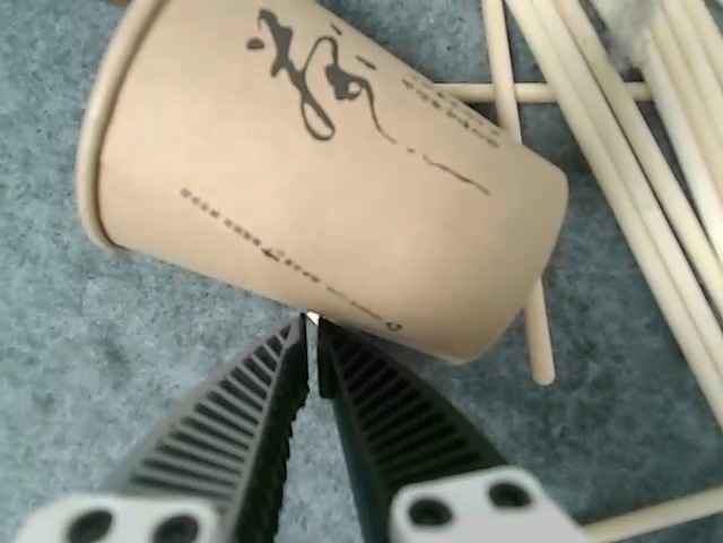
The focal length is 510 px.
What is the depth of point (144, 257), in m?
0.151
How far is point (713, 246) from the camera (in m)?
0.135
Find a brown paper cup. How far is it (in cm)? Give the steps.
Pixel: (329, 182)
Endpoints: (94, 86), (556, 237)
Size in pixels = sqrt((556 - 94)^2 + (237 - 86)^2) = 486 px
Real size ≈ 9.3 cm
Depth = focal length * real size / size in pixels = 510 * 9.3 / 486 = 9.8 cm
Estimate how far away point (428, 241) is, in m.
0.101
